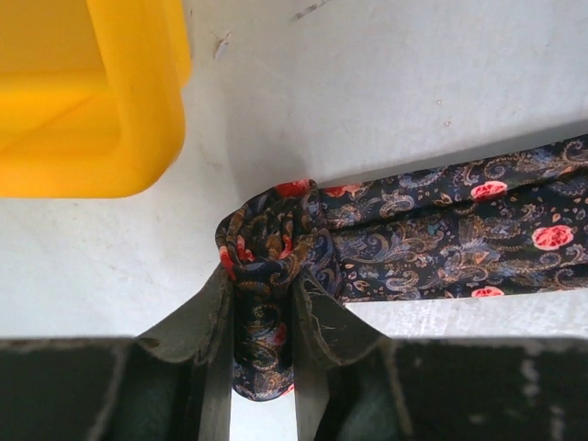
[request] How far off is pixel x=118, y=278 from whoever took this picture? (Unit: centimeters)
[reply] The z-distance from the camera to pixel x=118, y=278 is 19.5 centimeters.
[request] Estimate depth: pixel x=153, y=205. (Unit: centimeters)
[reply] The camera is separated from pixel x=153, y=205 by 17.0 centimeters.
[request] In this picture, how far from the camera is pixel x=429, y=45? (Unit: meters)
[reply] Looking through the camera, pixel x=429, y=45 is about 0.128 meters away.
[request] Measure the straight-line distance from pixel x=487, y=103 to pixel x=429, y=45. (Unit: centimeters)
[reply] From pixel x=487, y=103 to pixel x=429, y=45 it is 2.8 centimeters.
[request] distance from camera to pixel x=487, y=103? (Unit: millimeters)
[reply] Pixel x=487, y=103 appears at a camera distance of 135 millimeters.
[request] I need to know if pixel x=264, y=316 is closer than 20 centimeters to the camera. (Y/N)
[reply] Y
